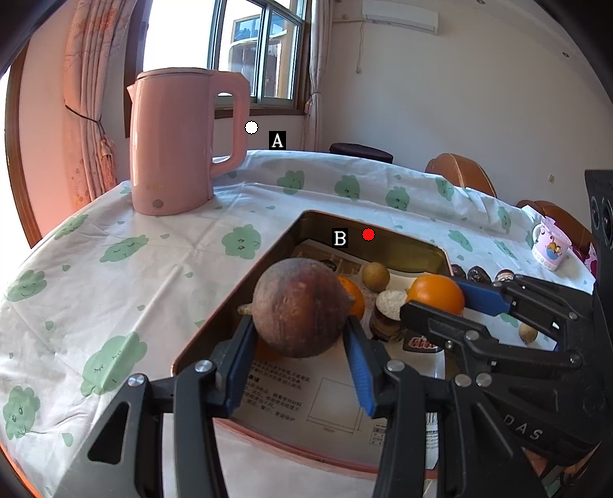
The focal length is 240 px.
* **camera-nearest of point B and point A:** point B
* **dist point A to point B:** 159 centimetres
